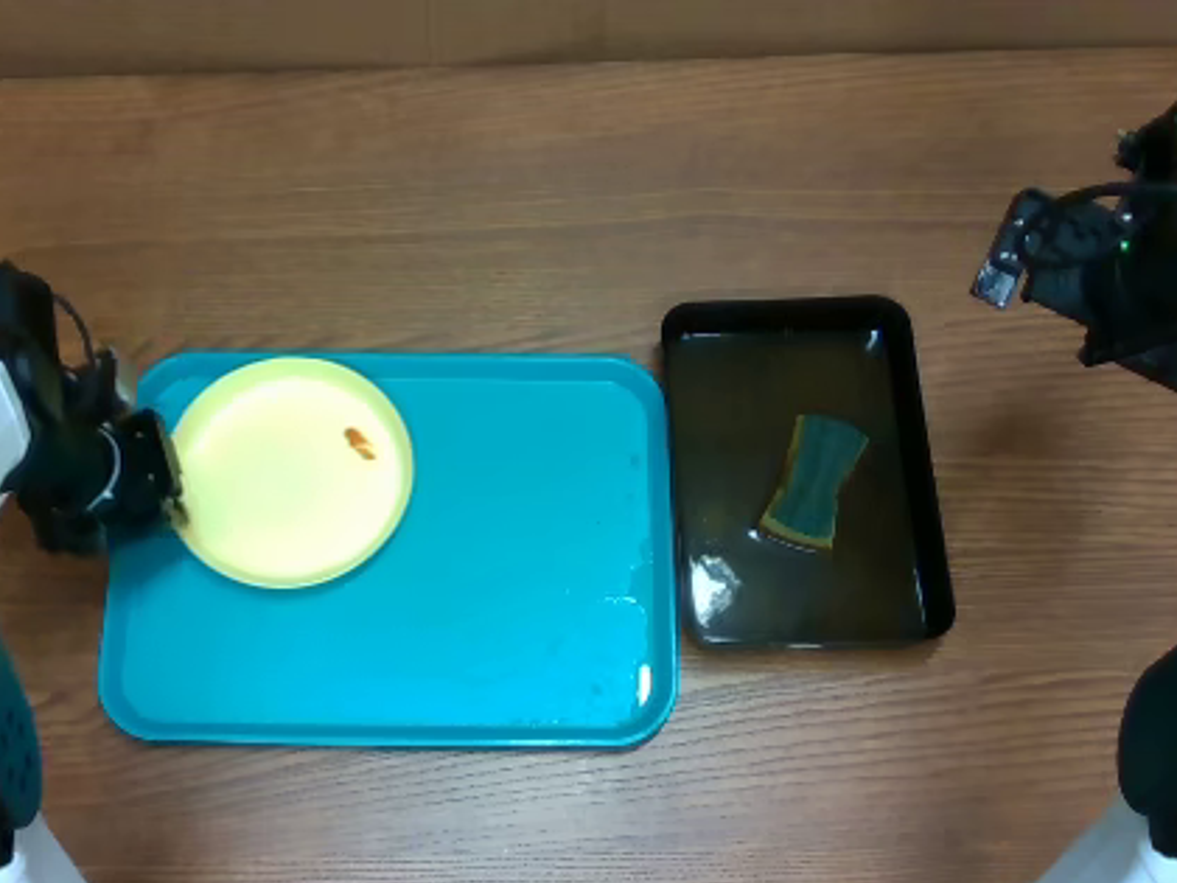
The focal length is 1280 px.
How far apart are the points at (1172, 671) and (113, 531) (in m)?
0.603
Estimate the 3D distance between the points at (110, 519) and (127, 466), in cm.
3.6
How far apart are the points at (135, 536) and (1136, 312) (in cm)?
62.3
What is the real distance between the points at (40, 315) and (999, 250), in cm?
56.8
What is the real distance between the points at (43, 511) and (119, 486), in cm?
6.7
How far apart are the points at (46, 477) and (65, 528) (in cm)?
8.2
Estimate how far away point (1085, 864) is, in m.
0.594
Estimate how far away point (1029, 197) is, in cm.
74.2
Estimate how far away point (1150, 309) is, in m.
0.676
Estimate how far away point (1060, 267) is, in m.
0.719
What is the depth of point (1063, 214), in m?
0.721
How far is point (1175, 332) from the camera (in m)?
0.720
